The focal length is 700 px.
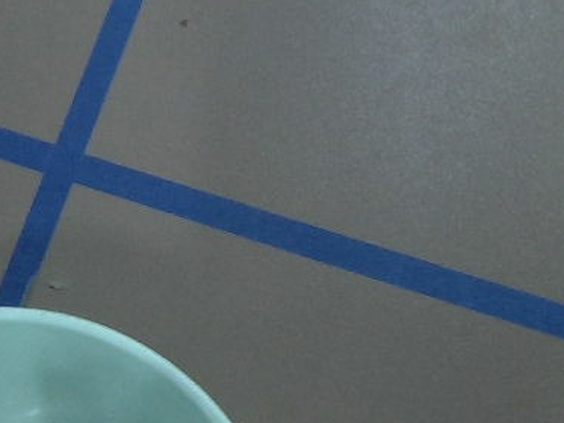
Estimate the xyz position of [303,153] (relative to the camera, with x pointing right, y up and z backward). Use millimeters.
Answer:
(7, 18, -226)

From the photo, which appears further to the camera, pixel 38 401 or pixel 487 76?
pixel 487 76

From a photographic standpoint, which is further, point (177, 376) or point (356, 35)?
point (356, 35)

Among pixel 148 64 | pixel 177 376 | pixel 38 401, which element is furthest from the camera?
pixel 148 64

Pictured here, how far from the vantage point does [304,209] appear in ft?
0.73

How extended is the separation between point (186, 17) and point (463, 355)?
0.14 metres

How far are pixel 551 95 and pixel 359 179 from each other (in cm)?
6.8

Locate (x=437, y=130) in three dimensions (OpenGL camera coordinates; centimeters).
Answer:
(5.0, 2.6, -22.8)

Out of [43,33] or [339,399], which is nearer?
[339,399]

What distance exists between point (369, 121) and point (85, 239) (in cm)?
9.8

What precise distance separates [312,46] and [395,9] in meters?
0.03

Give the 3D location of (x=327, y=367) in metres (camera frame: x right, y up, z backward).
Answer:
(0.014, -0.048, -0.211)

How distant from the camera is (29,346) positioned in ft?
0.55

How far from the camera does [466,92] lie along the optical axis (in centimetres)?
23.1

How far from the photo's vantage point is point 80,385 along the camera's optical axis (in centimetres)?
18.0

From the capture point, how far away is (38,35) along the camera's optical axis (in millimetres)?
233

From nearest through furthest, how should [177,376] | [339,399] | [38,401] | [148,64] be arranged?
[177,376]
[38,401]
[339,399]
[148,64]

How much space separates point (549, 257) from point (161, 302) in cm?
12.1

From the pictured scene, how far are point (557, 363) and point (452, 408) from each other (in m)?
0.04

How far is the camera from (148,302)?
0.702 feet

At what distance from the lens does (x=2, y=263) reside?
0.22m

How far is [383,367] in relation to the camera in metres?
0.21

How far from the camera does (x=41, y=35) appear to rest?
233mm
